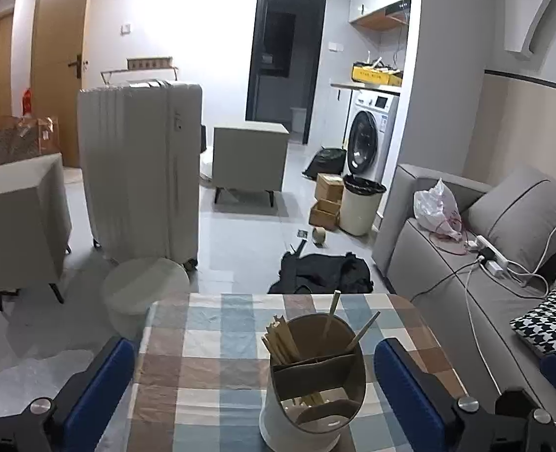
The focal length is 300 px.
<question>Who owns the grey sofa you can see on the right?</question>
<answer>I can't tell from the photo.</answer>
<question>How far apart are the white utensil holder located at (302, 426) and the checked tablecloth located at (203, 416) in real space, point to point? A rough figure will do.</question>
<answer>0.16 metres.</answer>
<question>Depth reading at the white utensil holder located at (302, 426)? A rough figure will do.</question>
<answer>0.28 metres.</answer>
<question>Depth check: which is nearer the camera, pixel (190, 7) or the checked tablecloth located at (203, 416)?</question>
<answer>The checked tablecloth located at (203, 416).</answer>
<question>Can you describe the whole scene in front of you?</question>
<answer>I'm looking over a table with a checked cloth and a divided holder with sticks or utensils in it, with parts of a gripper at the edges of my view. Beyond it is a room with a shiny pale floor, a tall grey suitcase-like object on the left and a grey sofa on the right. Further back there are cardboard boxes, a bin, a front-loading washing machine and a dark doorway.</answer>
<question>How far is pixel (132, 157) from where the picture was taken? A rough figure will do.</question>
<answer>0.82 metres.</answer>
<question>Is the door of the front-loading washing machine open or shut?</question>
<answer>The washing machine's round door is shut.</answer>
